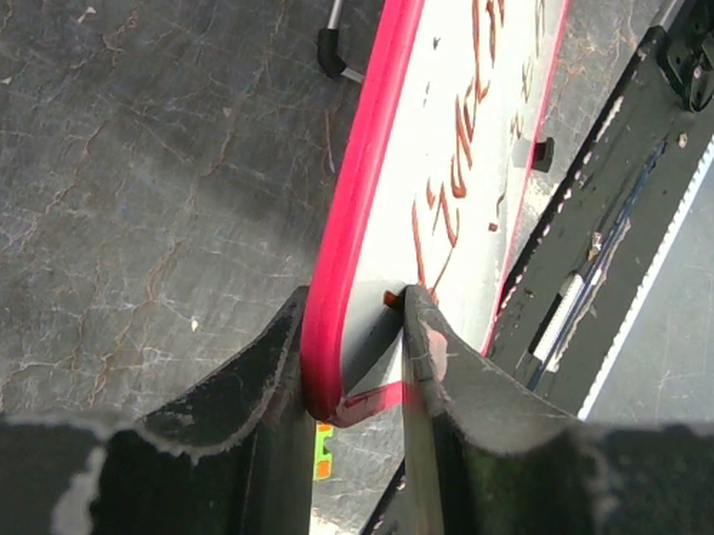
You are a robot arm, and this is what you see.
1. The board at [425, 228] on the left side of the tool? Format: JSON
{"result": false}
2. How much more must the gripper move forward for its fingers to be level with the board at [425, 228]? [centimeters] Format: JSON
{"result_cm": 1.0}
